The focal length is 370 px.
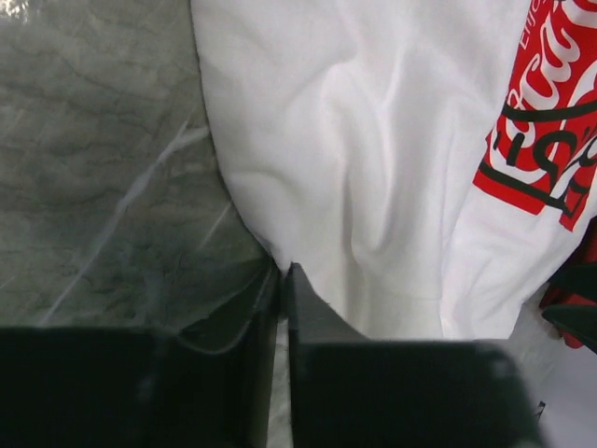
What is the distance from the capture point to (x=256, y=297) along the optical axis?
0.102m

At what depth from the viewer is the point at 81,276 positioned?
0.355 feet

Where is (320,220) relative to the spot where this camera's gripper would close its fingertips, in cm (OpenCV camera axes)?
(1.5, -2.0, 0.0)

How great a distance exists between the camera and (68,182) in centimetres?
9.9

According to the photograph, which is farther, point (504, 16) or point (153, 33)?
point (504, 16)

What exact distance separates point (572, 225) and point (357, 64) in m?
0.271

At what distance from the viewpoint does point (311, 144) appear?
0.440 ft

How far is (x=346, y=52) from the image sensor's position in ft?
0.438

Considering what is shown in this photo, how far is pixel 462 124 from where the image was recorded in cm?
15.4

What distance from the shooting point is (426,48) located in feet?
0.482

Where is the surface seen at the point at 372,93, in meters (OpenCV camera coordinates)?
(0.030, -0.053, 0.145)

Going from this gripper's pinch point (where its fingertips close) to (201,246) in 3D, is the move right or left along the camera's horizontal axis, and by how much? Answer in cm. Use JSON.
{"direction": "left", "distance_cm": 2.8}

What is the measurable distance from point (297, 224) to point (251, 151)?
3.6 centimetres

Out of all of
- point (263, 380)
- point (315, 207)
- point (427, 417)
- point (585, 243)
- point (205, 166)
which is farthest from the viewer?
point (585, 243)

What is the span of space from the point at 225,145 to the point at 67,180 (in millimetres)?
47

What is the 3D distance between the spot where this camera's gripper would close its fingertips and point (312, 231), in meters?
0.020

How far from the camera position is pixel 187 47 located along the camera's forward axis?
10.7 cm

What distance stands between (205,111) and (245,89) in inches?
0.58

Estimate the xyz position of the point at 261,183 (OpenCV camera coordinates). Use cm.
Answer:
(-1.3, -1.5, 12.9)

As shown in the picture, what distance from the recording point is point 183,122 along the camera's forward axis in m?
0.113

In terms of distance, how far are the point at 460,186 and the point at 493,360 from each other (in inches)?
5.98

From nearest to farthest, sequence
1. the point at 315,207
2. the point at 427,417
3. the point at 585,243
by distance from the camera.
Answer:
1. the point at 427,417
2. the point at 315,207
3. the point at 585,243

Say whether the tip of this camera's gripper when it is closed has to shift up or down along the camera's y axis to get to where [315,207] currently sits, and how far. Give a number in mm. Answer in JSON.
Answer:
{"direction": "up", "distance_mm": 25}

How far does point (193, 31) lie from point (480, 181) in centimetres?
18.7

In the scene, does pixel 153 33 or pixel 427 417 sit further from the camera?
pixel 153 33

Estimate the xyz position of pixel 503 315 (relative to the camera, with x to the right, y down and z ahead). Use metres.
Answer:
(0.179, 0.078, 0.315)

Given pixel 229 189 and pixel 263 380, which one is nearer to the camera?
pixel 263 380
